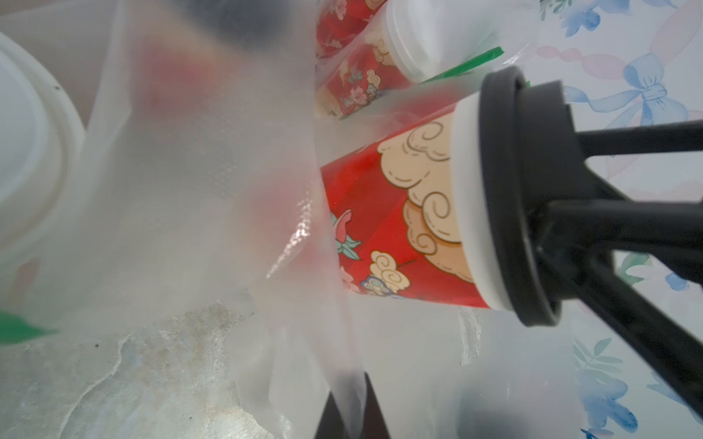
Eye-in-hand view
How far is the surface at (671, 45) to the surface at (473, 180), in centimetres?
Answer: In the real scene, the surface at (671, 45) and the surface at (473, 180) are separated by 74.7 cm, point to point.
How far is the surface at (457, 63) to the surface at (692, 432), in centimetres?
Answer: In the real scene, the surface at (457, 63) and the surface at (692, 432) are separated by 74.5 cm, point to point.
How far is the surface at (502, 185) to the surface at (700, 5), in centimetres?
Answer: In the real scene, the surface at (502, 185) and the surface at (700, 5) are separated by 77.1 cm, point to point.
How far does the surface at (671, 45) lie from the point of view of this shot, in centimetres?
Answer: The surface at (671, 45) appears at a camera distance of 51.4 cm.
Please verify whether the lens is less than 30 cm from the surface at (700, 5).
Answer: No
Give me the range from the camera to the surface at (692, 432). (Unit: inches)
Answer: The camera is separated from the surface at (692, 432) by 20.3 in.
